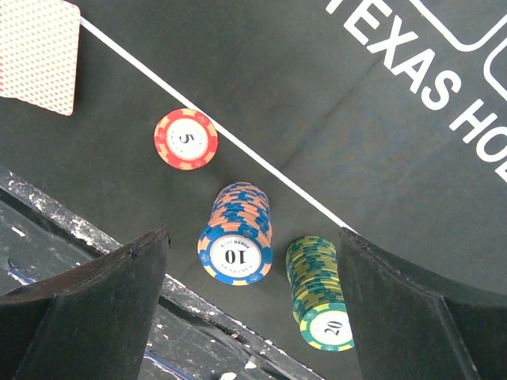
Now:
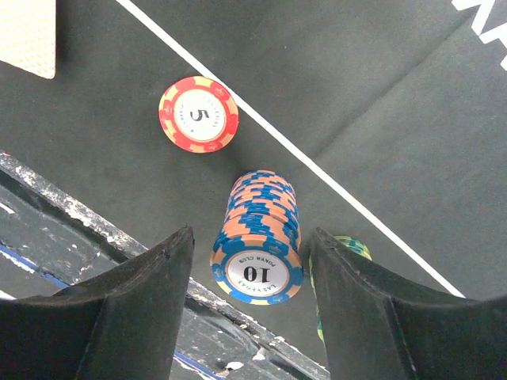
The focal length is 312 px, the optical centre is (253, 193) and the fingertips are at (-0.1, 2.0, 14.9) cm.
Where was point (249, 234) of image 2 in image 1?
[227, 222]
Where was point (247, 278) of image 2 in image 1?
[228, 261]
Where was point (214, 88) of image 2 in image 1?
[197, 116]
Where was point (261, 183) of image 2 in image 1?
[238, 190]
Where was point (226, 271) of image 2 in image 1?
[211, 256]
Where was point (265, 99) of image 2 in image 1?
[238, 124]
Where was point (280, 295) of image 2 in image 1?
[256, 274]
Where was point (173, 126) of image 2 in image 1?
[165, 148]
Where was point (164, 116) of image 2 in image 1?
[158, 141]
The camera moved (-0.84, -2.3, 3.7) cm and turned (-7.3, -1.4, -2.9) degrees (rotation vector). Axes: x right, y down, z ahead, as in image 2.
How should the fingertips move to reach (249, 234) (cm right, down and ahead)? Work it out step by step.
Match in image 1: (227, 222)
Lens distortion: small
Without the rotation = (227, 222) rotated by (7.3, 1.4, 2.9) degrees = (234, 181)
Parallax in y = 181 - 234 = -53 px
Pixels from centre = 181 - 193 = -12 px
Depth = (focal length × move down - pixels from centre × move ahead) / parallax = (312 × (-2.3) - (-12) × 3.7) / (-53) = (-717.6 - (-44.4)) / (-53) = -673.2 / (-53) = 12.7 cm
Right of the camera = (x - centre x) × depth / focal length = (249 - 253) × 12.7 / 312 = -0.2 cm
Down from the camera = (y - centre y) × depth / focal length = (234 - 193) × 12.7 / 312 = 1.7 cm
From the fingertips = (right, down, depth) - fingertips = (-0.2, 1.7, 12.7) - (-0.1, 2.0, 14.9) = (-0.1, -0.3, -2.2) cm
Would closing now pinch that exact spot? no
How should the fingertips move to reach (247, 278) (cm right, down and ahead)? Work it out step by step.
Match in image 1: (228, 261)
Lens distortion: small
Without the rotation = (228, 261) rotated by (7.3, 1.4, 2.9) degrees = (234, 219)
Parallax in y = 219 - 278 = -59 px
Pixels from centre = 219 - 193 = 26 px
Depth = (focal length × move down - pixels from centre × move ahead) / parallax = (312 × (-2.3) - 26 × 3.7) / (-59) = (-717.6 - 96.2) / (-59) = -813.8 / (-59) = 13.8 cm
Right of the camera = (x - centre x) × depth / focal length = (247 - 253) × 13.8 / 312 = -0.3 cm
Down from the camera = (y - centre y) × depth / focal length = (278 - 193) × 13.8 / 312 = 3.8 cm
From the fingertips = (right, down, depth) - fingertips = (-0.3, 3.8, 13.8) - (-0.1, 2.0, 14.9) = (-0.2, 1.8, -1.1) cm
Would closing now pinch that exact spot? yes
